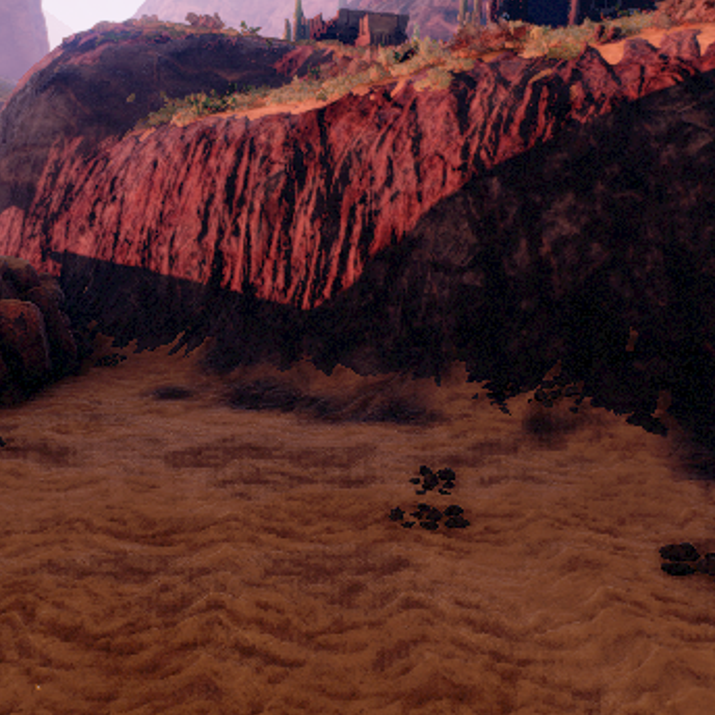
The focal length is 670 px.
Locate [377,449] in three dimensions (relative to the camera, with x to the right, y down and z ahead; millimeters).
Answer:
(201, 1101, 7685)

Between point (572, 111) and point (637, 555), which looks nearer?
point (637, 555)

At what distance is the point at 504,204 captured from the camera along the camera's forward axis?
430 inches

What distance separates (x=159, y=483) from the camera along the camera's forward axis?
6558 mm

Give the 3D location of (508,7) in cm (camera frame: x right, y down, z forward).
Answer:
(515, -1221, 2567)

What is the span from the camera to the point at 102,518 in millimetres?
5701

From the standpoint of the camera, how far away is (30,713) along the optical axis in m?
3.33

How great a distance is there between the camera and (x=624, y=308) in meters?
9.56

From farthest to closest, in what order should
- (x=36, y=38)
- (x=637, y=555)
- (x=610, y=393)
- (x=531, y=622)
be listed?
(x=36, y=38) > (x=610, y=393) > (x=637, y=555) > (x=531, y=622)

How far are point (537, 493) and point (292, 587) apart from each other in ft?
9.74

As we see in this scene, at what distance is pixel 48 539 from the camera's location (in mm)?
5289

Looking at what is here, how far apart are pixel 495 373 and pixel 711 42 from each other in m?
6.45

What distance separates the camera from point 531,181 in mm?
10900

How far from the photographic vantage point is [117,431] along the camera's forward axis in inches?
320

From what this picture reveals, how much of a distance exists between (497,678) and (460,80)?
36.8 ft

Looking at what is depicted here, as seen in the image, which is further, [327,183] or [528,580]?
[327,183]

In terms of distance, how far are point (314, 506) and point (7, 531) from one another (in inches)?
109

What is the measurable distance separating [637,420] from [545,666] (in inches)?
194

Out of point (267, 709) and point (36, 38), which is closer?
point (267, 709)

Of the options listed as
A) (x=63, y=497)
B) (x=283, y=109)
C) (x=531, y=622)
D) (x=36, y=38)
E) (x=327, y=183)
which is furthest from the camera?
(x=36, y=38)

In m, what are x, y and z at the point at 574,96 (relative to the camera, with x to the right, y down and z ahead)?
(3.37, -4.06, 11.48)

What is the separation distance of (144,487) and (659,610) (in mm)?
4608

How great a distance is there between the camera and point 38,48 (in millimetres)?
76422
